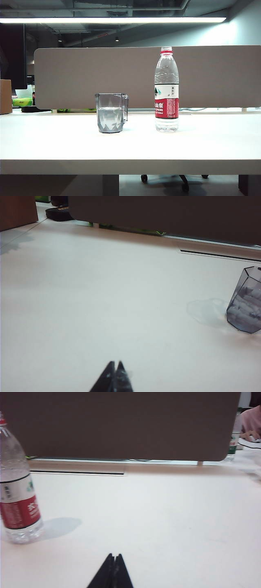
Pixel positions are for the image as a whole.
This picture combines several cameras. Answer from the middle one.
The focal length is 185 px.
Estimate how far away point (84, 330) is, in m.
0.30
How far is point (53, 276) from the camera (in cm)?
42.1
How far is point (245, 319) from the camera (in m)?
0.34
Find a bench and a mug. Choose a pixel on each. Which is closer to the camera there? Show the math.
Bench: at (102, 302), depth ≈ 36.6 cm
Mug: at (246, 301), depth ≈ 32.1 cm
Comparison: 32.1 < 36.6
Answer: mug
